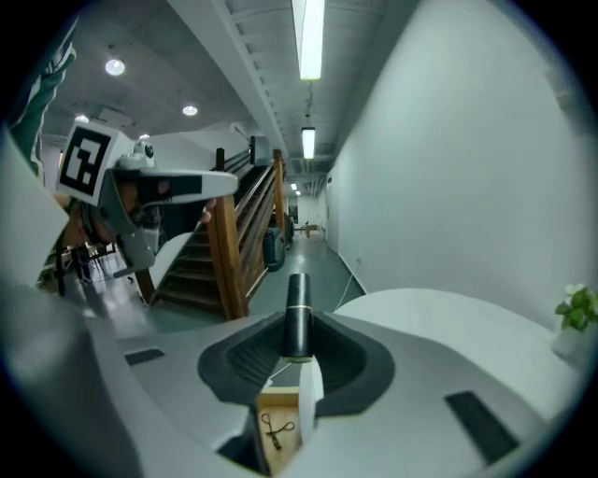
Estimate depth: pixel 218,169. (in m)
About 2.694 metres

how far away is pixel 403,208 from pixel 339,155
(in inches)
About 85.9 inches

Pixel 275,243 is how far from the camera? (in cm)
About 225.1 centimetres

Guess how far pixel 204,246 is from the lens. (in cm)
About 178.5 centimetres

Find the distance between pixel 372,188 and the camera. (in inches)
About 49.3 inches

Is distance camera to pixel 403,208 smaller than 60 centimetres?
No

